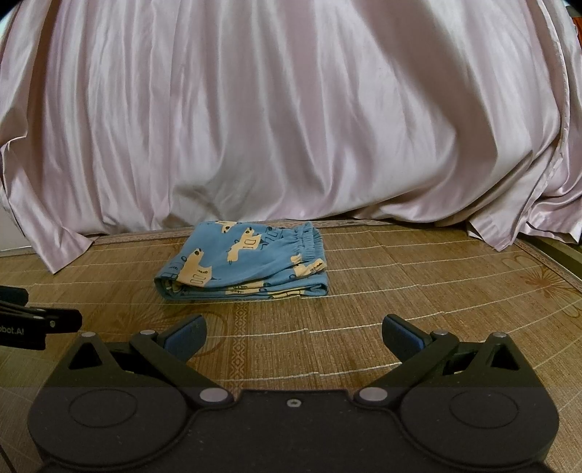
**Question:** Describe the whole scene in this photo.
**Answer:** A folded blue cloth item with yellow animal prints lies on a brown, textured surface with pale lines. Shiny pale pink fabric hangs in folds behind it. A black gripper with two blue-padded fingers is in the foreground, and part of another black device shows at the left edge.

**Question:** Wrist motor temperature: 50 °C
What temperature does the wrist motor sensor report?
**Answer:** 50 °C

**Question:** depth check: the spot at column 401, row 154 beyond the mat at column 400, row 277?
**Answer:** Yes.

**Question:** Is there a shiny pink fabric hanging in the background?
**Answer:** Yes, there is

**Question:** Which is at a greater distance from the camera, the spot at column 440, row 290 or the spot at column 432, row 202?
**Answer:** spot at column 432, row 202

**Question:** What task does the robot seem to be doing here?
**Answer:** Folding a piece of clothing

